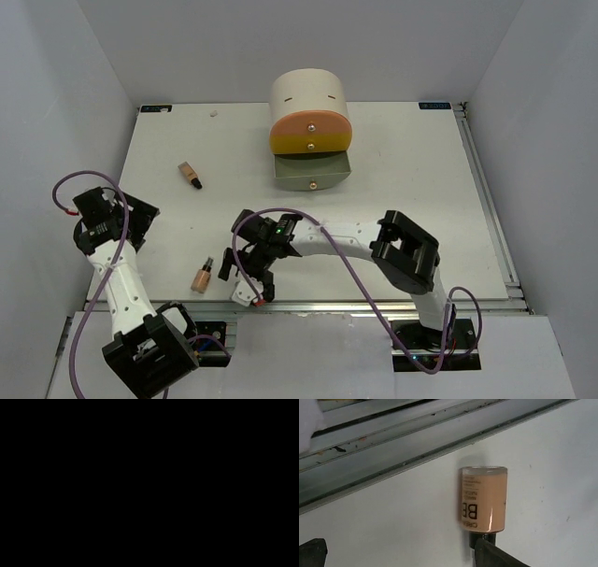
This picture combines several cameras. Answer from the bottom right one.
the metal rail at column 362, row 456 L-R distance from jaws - Left by 3 centimeters.
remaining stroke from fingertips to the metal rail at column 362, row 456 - 7 centimeters.
